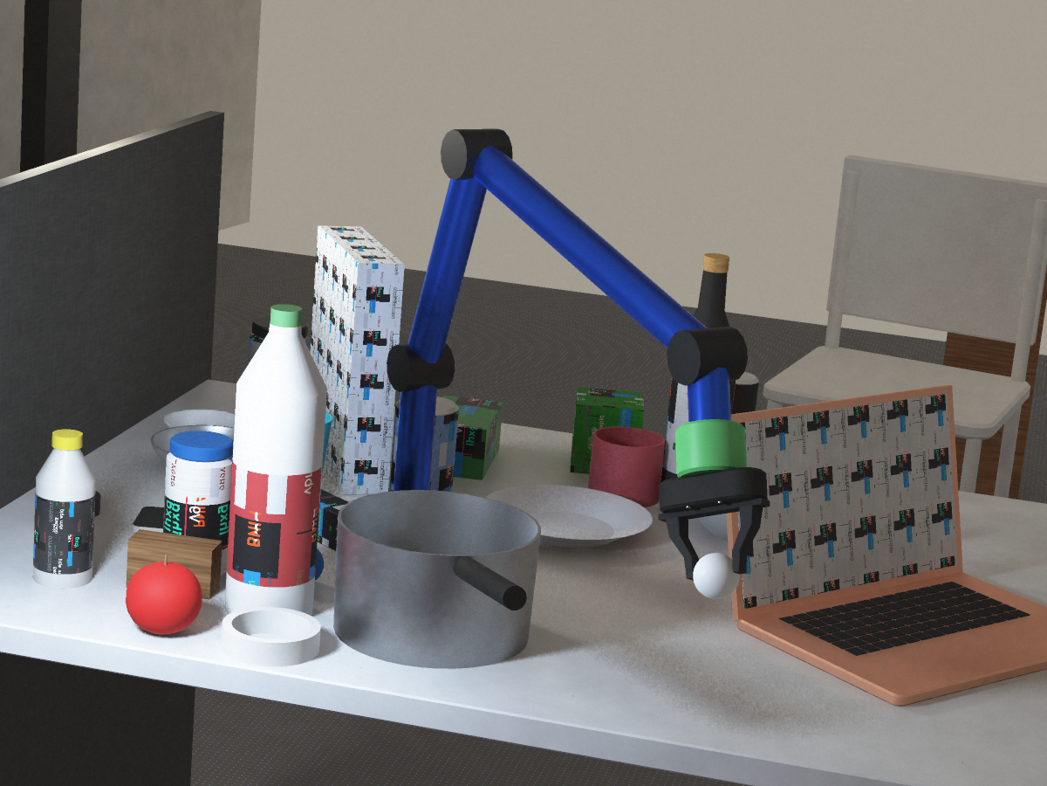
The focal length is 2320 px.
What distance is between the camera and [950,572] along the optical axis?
8.443 feet

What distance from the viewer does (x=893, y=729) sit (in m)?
2.16

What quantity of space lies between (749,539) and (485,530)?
337mm

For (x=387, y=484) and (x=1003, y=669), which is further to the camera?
(x=387, y=484)

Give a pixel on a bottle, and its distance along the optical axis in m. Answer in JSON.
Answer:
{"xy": [65, 515], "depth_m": 2.313}

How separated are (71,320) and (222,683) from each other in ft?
2.12

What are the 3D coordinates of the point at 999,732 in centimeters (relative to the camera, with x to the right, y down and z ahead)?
(44.7, 31.8, 217.6)

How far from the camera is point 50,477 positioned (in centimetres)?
230.9

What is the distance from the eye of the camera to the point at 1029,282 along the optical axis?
449.7 centimetres

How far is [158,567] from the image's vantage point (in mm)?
2222

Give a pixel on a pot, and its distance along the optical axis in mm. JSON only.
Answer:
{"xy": [434, 589], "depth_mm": 2188}

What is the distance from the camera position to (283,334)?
7.331 feet

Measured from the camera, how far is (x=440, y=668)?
2.21 m

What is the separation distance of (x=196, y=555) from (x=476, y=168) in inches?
19.30

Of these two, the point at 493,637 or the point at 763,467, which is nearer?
the point at 493,637

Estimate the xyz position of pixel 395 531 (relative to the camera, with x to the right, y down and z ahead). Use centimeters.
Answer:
(-13.0, 14.1, 236.5)

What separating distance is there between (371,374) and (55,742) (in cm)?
60.5

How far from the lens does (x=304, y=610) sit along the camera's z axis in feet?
7.55
